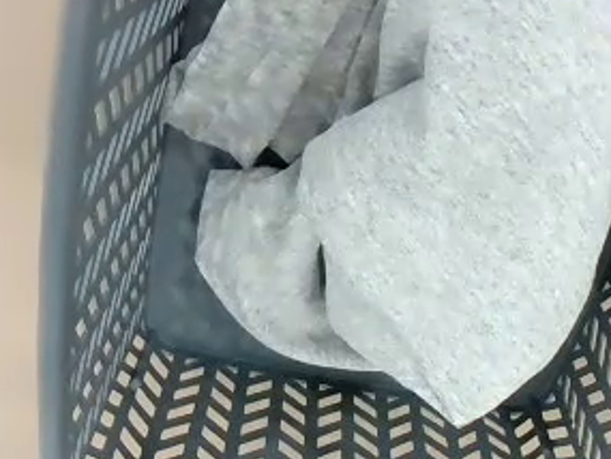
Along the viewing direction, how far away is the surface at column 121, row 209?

10.1 in

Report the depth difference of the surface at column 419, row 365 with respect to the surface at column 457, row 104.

1.7 in

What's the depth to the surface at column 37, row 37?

11.7 in

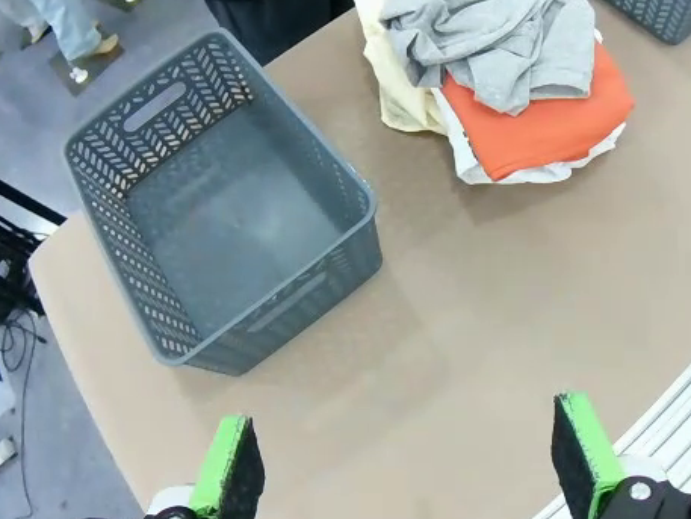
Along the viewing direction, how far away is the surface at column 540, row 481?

17.5 in

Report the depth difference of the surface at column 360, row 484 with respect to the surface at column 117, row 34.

-64.9 in

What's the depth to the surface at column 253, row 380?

21.0 in

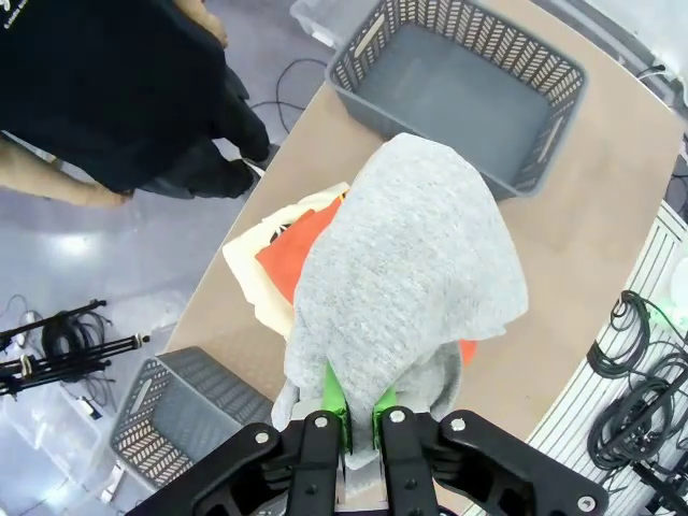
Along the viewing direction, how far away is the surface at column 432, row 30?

21.6 in

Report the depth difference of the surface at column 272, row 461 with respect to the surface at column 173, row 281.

-57.3 in

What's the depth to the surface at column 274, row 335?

23.4 in

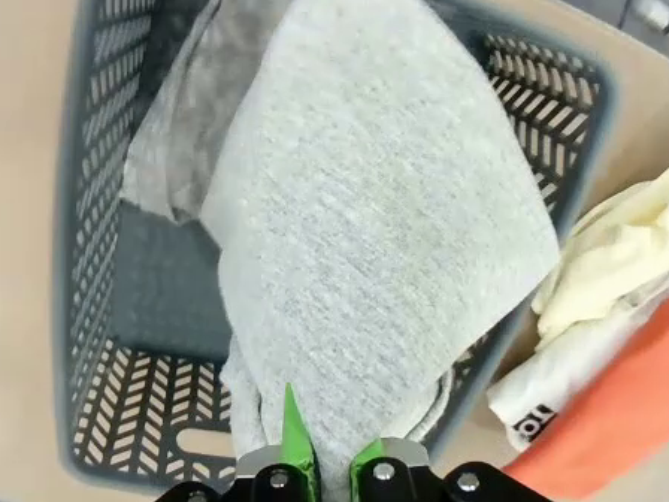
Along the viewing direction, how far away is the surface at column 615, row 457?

16.3 in

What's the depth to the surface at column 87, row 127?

7.7 in

